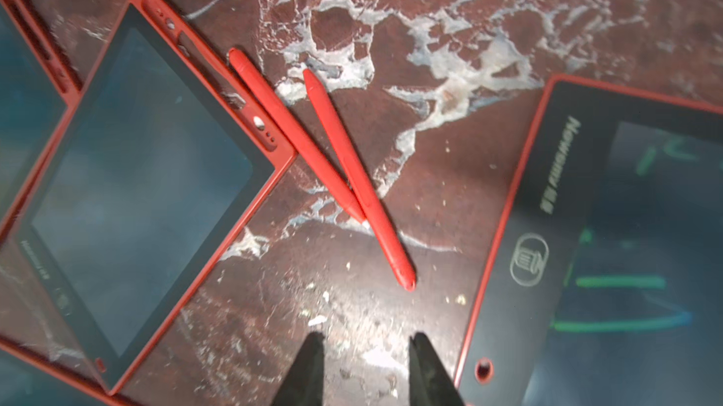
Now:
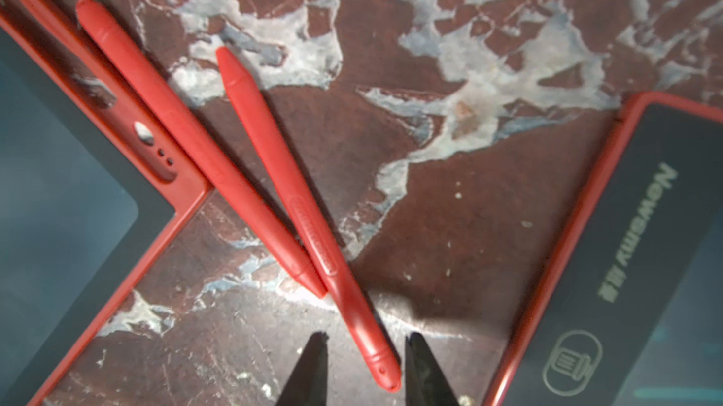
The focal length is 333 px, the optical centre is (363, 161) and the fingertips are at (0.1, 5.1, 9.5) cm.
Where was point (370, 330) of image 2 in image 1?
[394, 246]
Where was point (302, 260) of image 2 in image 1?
[351, 199]
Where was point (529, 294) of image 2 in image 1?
[498, 215]
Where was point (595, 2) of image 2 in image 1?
[520, 25]
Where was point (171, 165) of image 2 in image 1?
[273, 141]
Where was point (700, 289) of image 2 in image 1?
[609, 201]
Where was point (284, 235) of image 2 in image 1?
[339, 183]
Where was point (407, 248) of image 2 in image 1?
[417, 187]
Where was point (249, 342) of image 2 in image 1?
[315, 260]
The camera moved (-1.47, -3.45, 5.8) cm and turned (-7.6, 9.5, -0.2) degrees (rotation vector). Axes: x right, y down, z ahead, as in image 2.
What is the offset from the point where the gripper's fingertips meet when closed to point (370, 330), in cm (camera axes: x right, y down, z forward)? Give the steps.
In image 1: (394, 246)
Lens distortion: small
Without the rotation = (394, 246) rotated by (7.6, -9.5, 0.2) degrees = (338, 200)
Disparity in y = 200 - 330 = -130 px
Pixels from centre = 200 - 161 = 39 px
Depth = (focal length × move down - pixels from centre × move ahead) / disparity = (333 × (-3.45) - 39 × 5.8) / (-130) = (-1148.85 - 226.2) / (-130) = -1375.05 / (-130) = 10.6 cm
Right of the camera ≈ 0.2 cm
Down from the camera ≈ 5.1 cm
Offset = (right, down, depth) - fingertips = (0.2, 5.1, 10.6) - (0.1, 5.1, 9.5) = (0.1, 0.0, 1.1) cm
Is that point where the fingertips would close? maybe
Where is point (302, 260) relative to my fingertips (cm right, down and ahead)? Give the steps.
In image 1: (351, 199)
Lens distortion: small
Without the rotation = (351, 199) rotated by (7.6, -9.5, 0.2) degrees = (295, 155)
Disparity in y = 155 - 260 = -105 px
Pixels from centre = 155 - 161 = -6 px
Depth = (focal length × move down - pixels from centre × move ahead) / disparity = (333 × (-3.45) - (-6) × 5.8) / (-105) = (-1148.85 - (-34.8)) / (-105) = -1114.05 / (-105) = 10.6 cm
Right of the camera ≈ -2.0 cm
Down from the camera ≈ 3.0 cm
Offset = (right, down, depth) - fingertips = (-2.0, 3.0, 10.6) - (0.1, 5.1, 9.5) = (-2.1, -2.1, 1.1) cm
Is that point where the fingertips would close? no
